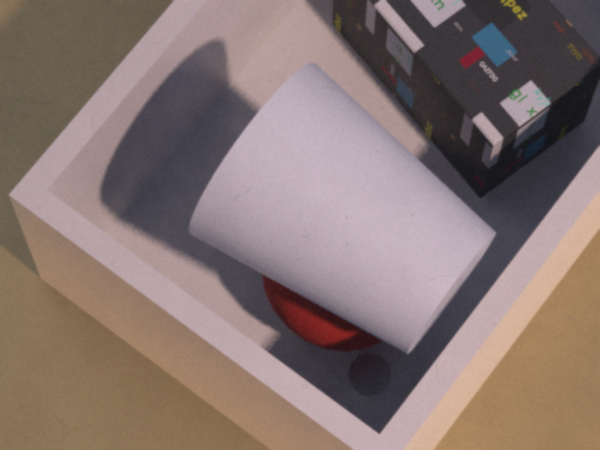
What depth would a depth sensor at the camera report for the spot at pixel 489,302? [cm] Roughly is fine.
It's 89cm away.

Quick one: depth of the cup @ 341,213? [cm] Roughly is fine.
The depth is 86cm.

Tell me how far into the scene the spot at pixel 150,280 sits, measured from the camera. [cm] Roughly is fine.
About 89cm.

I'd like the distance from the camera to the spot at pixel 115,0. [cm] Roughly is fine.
That's 106cm.

